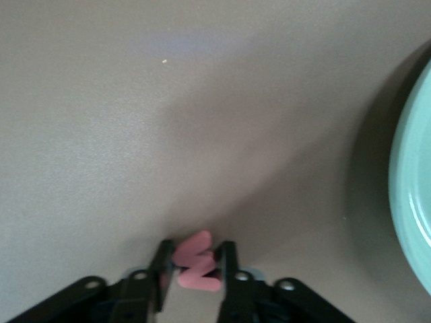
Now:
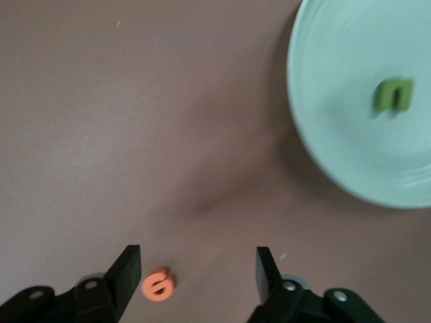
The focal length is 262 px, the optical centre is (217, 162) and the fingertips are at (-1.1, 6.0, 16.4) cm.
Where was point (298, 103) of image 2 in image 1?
[410, 189]
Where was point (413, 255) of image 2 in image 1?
out of view
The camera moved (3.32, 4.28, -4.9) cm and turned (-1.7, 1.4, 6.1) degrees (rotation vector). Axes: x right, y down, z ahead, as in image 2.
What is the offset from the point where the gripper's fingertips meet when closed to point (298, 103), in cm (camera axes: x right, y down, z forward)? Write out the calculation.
Match in image 1: (410, 189)
Lens distortion: small
Without the rotation = (410, 189) rotated by (1.7, -1.4, -6.1) degrees = (401, 161)
Shift in x = 401 - 298 = 103 px
Pixels from centre = 401 - 217 = 184 px
Depth = (focal length * move right - pixels from centre * move ahead) / shift = (262 * 3.32 - 184 * (-4.9)) / 103 = (869.84 - (-901.6)) / 103 = 1771.44 / 103 = 17.2 cm
Right of the camera = (x - centre x) * depth / focal length = (298 - 217) * 17.2 / 262 = 5.3 cm
Down from the camera = (y - centre y) * depth / focal length = (103 - 162) * 17.2 / 262 = -3.9 cm
Offset = (right, down, depth) - fingertips = (5.3, -3.9, 17.2) - (-1.1, 6.0, 16.4) = (6.4, -9.9, 0.8) cm
Between the fingers? no
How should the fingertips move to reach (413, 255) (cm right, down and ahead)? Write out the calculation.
Match in image 1: out of view, so can't triangulate
Depth ≈ 22.6 cm
Right of the camera ≈ 17.2 cm
Down from the camera ≈ 8.1 cm
Offset = (right, down, depth) - fingertips = (17.2, 8.1, 22.6) - (-1.1, 6.0, 16.4) = (18.3, 2.1, 6.2) cm
Between the fingers? no
